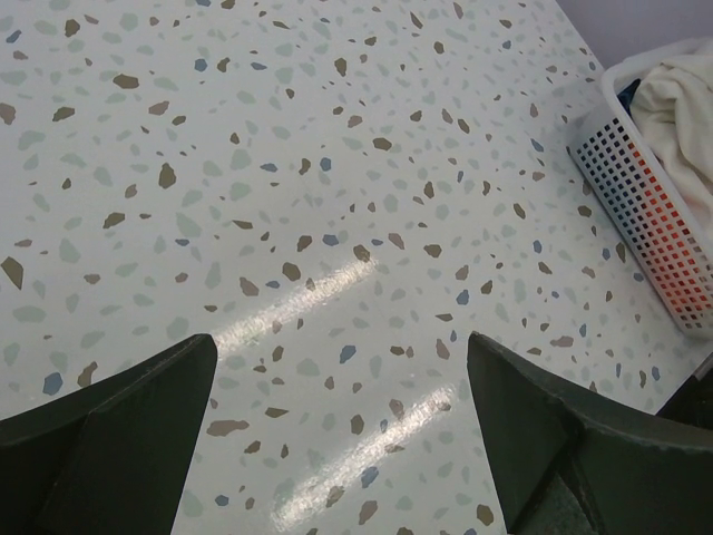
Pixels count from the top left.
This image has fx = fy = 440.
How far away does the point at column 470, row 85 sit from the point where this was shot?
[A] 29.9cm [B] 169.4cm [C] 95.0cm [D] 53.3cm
[D]
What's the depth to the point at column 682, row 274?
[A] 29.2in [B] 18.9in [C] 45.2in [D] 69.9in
[B]
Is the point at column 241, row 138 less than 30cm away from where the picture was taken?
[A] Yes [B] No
[B]
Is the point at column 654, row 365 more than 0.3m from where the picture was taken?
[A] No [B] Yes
[B]
